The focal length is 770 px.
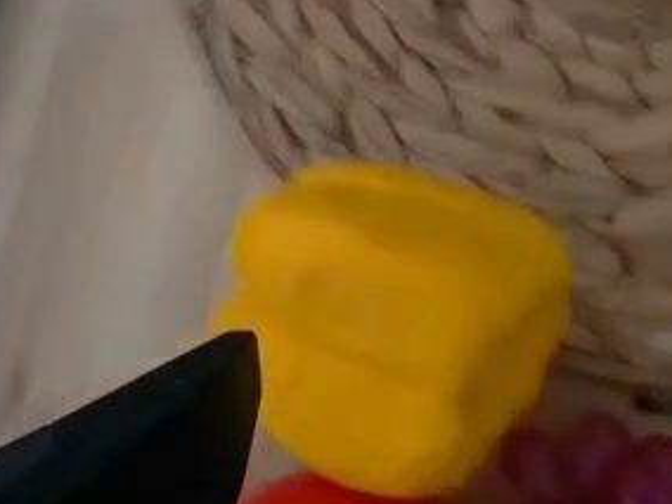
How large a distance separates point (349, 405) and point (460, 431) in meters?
0.024

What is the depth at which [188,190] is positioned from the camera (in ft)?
0.859

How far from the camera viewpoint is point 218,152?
0.260 meters

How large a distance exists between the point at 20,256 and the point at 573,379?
193mm

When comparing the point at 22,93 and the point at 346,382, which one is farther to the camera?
the point at 22,93

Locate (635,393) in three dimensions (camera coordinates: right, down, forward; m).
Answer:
(0.080, 0.038, 0.197)

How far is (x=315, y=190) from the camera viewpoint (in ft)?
0.553

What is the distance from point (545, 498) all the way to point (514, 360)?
0.122 ft

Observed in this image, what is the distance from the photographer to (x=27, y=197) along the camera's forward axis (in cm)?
28.6

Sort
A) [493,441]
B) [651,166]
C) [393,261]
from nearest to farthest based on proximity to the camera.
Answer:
1. [393,261]
2. [493,441]
3. [651,166]

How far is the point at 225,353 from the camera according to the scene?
9.9cm

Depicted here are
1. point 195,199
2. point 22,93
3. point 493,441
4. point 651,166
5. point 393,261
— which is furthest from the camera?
point 22,93

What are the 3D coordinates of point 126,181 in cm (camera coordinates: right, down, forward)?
(-7.0, -2.4, 27.2)

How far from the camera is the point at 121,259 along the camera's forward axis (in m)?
0.267

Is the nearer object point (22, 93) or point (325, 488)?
point (325, 488)

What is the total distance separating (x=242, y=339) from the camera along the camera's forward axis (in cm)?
10.4

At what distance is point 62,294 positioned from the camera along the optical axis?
0.273m

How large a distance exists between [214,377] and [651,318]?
0.145m

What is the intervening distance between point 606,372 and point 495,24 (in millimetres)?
107

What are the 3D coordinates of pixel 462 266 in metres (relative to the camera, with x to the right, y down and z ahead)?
(0.026, 0.003, 0.153)

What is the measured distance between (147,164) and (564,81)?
141mm

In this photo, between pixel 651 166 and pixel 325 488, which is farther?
pixel 651 166

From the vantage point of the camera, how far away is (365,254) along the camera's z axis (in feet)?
0.508
